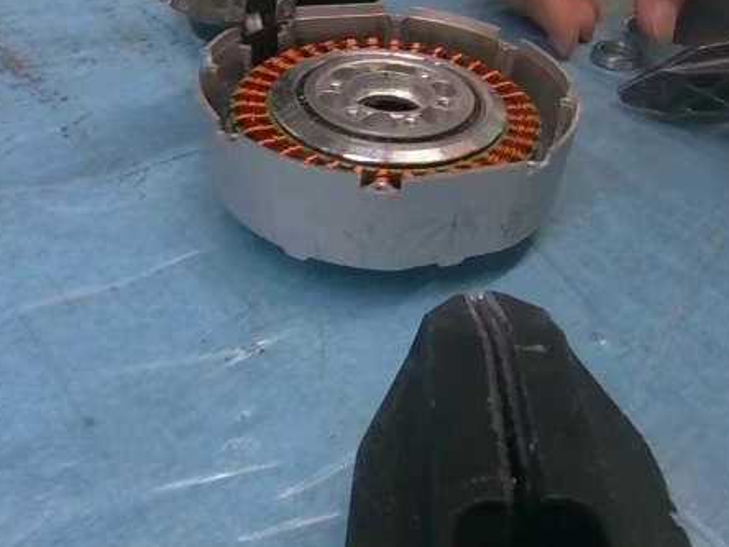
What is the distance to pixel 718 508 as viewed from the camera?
11.8 cm

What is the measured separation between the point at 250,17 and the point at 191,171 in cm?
4.5

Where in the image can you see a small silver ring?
[613,50]

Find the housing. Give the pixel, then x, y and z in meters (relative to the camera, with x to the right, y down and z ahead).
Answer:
[385, 133], at (0.005, -0.033, 0.156)

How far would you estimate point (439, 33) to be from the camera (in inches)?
7.50

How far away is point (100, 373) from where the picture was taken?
131 millimetres

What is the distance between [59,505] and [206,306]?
0.05 metres

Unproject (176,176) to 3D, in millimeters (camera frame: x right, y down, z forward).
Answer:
(-51, -27, 181)

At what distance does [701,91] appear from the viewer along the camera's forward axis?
0.670ft

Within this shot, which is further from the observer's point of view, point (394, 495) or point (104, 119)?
point (104, 119)

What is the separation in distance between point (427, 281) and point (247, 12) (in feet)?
0.28

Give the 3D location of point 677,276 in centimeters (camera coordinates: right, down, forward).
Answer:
(8.2, 0.1, 16.4)

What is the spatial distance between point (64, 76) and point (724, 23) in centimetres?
25.4

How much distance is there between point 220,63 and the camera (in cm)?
16.9

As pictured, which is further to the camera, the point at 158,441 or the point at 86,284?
the point at 86,284

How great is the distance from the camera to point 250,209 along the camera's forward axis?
0.492 ft

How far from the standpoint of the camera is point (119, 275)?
5.98 inches

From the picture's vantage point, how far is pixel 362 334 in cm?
14.3

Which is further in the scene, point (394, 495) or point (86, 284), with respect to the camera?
point (86, 284)
